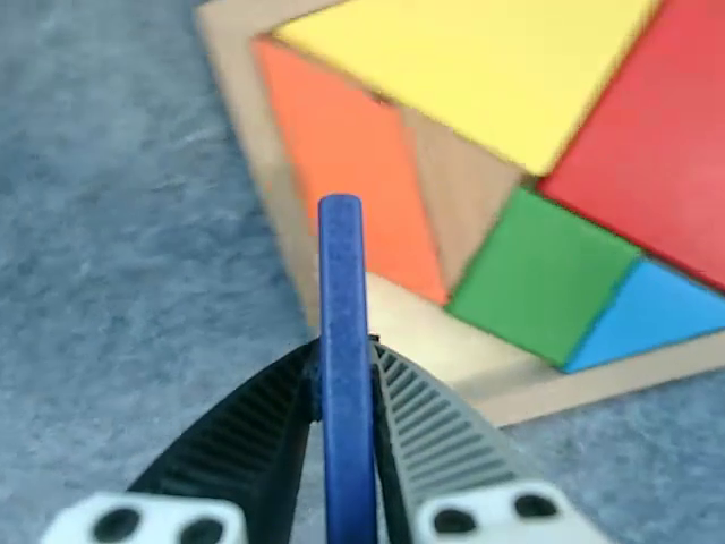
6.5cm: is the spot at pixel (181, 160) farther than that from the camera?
yes
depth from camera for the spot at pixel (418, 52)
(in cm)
11.0
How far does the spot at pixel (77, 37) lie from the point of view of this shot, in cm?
11.9
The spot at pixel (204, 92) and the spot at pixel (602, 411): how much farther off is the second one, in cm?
2.4
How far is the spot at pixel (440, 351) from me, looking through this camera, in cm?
14.0
